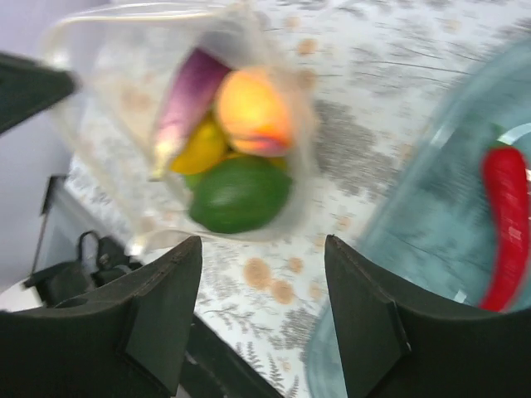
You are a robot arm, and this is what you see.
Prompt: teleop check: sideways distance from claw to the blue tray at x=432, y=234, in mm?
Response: right by 159 mm

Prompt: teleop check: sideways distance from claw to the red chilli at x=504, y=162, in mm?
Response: right by 187 mm

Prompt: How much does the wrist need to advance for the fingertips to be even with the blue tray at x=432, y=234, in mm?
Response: approximately 94 mm

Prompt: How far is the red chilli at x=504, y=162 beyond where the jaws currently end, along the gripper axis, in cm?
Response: approximately 10.6 cm

